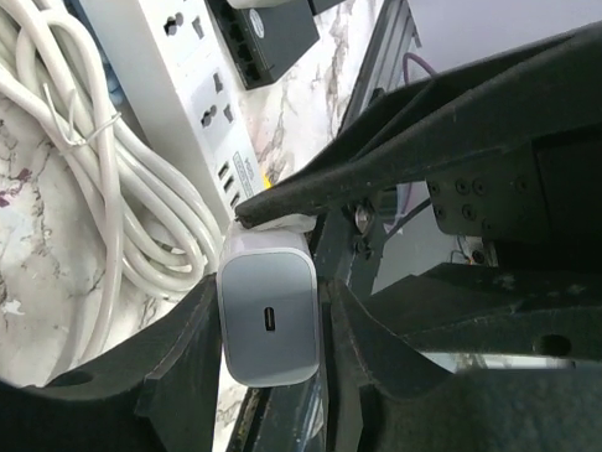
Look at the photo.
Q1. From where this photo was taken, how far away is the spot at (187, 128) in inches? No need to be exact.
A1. 10 inches.

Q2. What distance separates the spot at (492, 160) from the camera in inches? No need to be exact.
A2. 6 inches.

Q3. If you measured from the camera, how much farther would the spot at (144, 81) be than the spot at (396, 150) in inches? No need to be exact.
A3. 4 inches.

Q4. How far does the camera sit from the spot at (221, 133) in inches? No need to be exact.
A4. 11 inches.

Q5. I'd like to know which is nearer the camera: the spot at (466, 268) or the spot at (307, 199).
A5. The spot at (307, 199).

